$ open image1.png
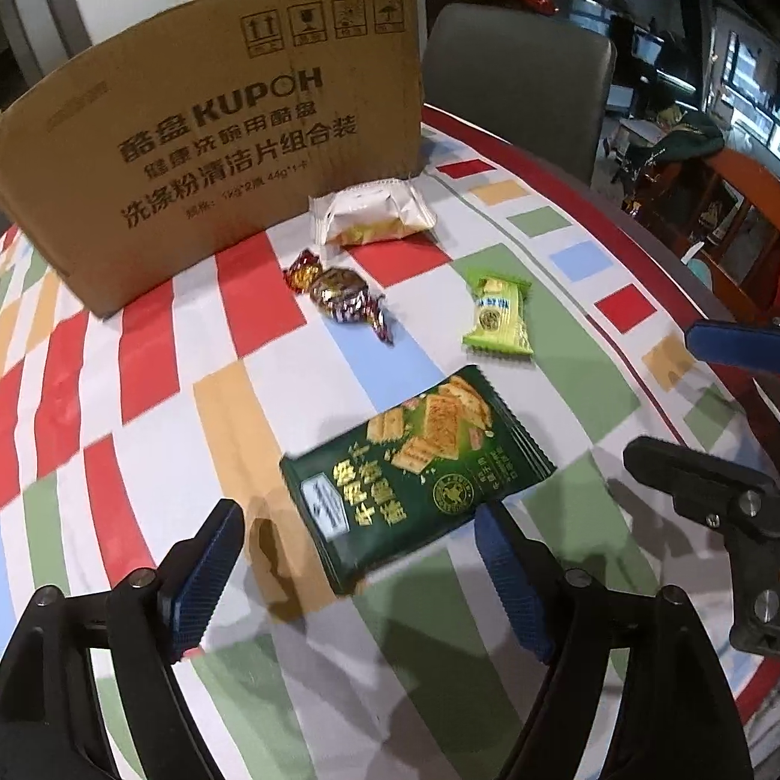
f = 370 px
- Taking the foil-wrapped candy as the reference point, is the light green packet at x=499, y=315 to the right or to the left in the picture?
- Right.
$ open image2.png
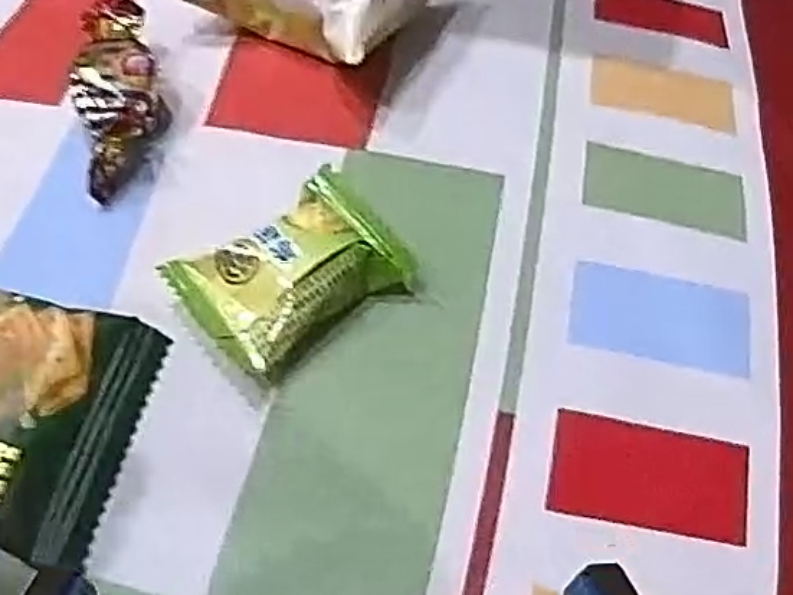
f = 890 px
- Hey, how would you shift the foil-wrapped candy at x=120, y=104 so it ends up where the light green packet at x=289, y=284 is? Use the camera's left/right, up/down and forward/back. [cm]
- Right by 4.1 centimetres / down by 4.4 centimetres / back by 2.6 centimetres.
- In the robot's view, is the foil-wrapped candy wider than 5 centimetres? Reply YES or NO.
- NO.
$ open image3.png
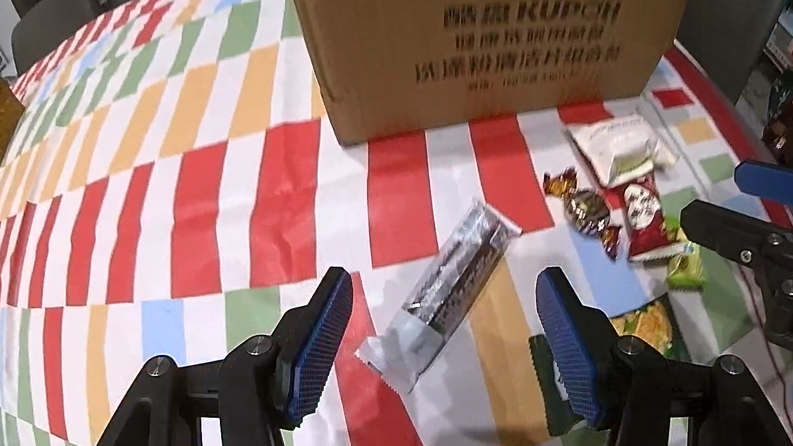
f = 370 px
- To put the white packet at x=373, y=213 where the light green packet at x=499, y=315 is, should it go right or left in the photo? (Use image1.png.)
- Right.
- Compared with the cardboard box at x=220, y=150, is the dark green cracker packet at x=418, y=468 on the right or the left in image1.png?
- Right.
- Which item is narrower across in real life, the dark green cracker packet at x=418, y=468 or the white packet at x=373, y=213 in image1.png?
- The white packet.
